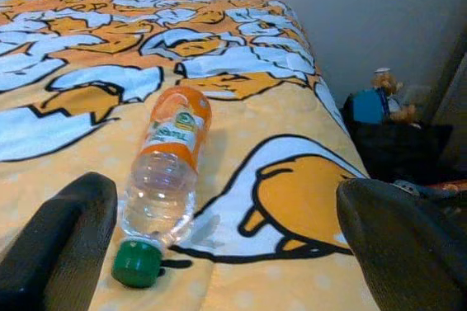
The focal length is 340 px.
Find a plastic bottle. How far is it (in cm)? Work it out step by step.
Location: (168, 172)
Endpoints: (127, 180), (196, 193)
Size in the image = √((196 − 127)² + (193 − 180)²) = 70 px
True size ≈ 5.3 cm
Distance = focal length × true size ÷ size in the image = 340 × 5.3 ÷ 70 = 25.7 cm
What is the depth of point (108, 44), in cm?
61.2
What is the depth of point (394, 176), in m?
0.887
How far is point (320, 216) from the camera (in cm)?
25.4
